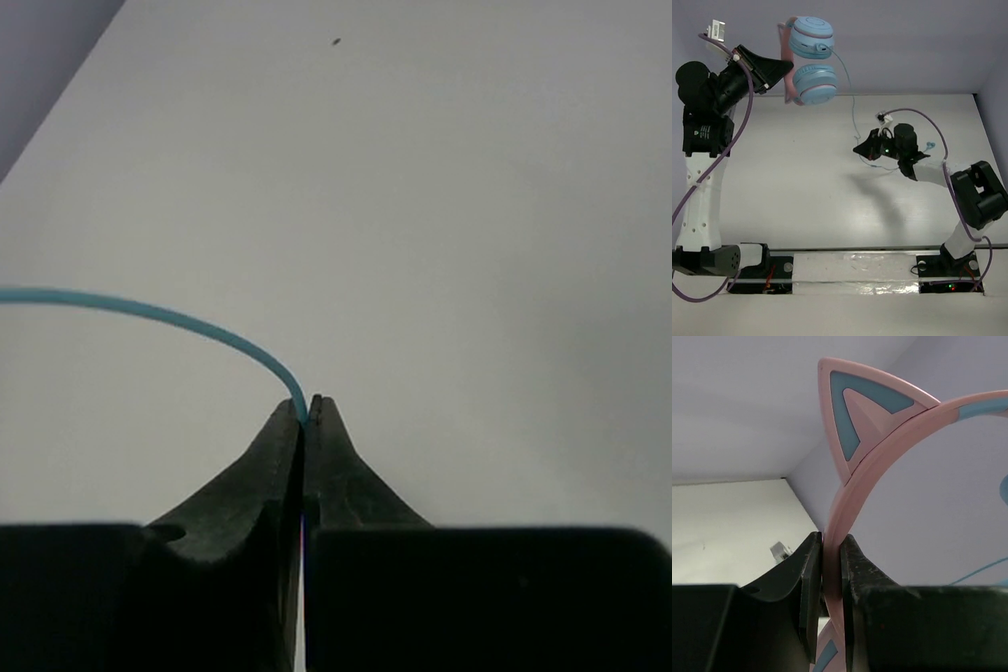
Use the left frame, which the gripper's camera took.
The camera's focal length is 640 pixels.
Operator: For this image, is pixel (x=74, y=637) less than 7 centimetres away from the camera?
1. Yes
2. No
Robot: 1. Yes
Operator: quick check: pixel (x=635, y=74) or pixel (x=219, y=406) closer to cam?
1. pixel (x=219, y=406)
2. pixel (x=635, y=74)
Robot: 2. pixel (x=635, y=74)
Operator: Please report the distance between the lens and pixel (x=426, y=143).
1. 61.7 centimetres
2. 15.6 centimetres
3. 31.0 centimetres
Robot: 3. 31.0 centimetres
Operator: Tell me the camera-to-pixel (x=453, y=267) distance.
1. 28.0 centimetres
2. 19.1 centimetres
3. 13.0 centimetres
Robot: 1. 28.0 centimetres
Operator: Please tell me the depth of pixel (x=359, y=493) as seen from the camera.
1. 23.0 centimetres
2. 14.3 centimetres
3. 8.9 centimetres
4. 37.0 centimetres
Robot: 3. 8.9 centimetres
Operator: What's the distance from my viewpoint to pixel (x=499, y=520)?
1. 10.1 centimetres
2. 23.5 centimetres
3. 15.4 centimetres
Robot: 2. 23.5 centimetres
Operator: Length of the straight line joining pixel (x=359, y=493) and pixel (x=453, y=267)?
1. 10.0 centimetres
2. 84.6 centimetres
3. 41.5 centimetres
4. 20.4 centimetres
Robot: 4. 20.4 centimetres
